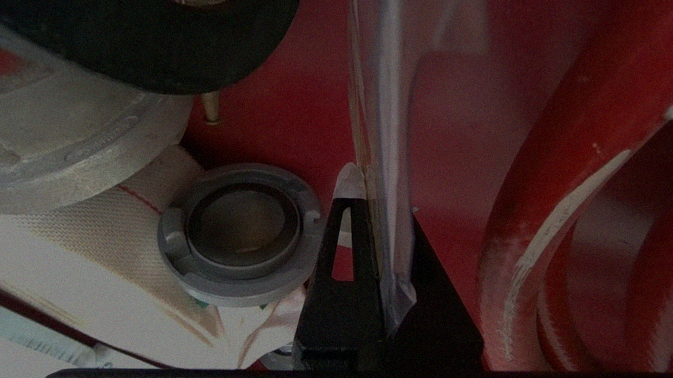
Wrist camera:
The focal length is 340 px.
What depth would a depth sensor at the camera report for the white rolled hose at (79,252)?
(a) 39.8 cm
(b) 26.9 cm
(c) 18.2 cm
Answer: c
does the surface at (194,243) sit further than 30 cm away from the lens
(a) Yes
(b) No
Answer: b
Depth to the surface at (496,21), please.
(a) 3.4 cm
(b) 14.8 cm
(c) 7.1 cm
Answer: b
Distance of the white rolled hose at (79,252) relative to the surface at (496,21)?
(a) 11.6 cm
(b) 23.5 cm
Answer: b
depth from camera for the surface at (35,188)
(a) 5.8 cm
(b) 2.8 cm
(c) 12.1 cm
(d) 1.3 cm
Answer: c
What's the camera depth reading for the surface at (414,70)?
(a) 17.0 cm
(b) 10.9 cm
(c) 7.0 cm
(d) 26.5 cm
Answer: a
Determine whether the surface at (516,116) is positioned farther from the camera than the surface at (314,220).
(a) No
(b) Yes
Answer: a
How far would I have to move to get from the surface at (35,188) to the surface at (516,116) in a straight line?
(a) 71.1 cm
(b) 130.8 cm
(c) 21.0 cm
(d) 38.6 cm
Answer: c
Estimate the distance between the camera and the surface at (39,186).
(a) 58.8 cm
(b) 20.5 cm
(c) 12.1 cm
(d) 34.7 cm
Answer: c
